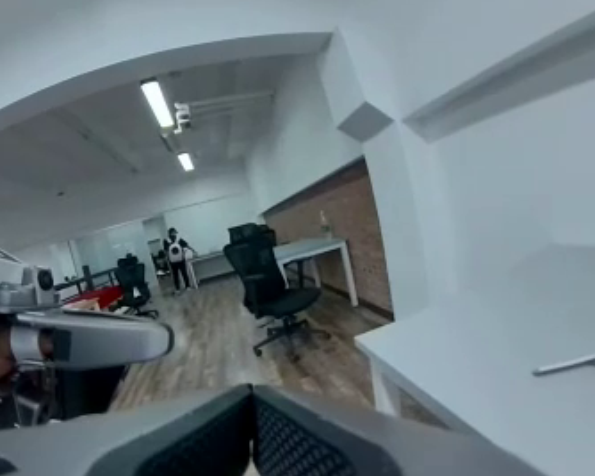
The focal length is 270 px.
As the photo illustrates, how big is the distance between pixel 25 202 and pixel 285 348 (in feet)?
19.27

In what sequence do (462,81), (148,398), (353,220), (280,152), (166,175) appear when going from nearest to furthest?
1. (462,81)
2. (148,398)
3. (353,220)
4. (280,152)
5. (166,175)

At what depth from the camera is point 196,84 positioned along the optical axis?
3.35 m

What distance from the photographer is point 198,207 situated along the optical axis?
5.23 meters

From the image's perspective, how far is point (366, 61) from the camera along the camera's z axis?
1435 millimetres

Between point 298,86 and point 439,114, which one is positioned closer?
point 439,114

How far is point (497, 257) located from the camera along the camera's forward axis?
126.3 cm

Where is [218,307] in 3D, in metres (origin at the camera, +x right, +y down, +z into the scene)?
(-1.203, 1.070, 3.918)

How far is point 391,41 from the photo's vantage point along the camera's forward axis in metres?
1.33

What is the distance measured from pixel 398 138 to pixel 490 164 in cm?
52.1

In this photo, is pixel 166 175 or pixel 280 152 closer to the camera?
pixel 280 152

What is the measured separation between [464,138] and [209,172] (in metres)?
4.90

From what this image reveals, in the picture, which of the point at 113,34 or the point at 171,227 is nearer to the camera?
the point at 113,34

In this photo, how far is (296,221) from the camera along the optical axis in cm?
426.2

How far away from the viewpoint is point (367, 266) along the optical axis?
2.59 meters

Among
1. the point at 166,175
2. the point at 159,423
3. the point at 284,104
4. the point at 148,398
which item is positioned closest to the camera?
the point at 159,423

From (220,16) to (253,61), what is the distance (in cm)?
197.5

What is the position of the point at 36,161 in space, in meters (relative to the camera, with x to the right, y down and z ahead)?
(-4.431, -1.422, 3.314)

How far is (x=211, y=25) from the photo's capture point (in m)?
1.29

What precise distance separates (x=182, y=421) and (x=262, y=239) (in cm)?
249.3

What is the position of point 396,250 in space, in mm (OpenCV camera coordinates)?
(657, 79, 1771)

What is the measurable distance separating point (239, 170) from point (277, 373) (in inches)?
177.20

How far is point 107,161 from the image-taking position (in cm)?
448.9
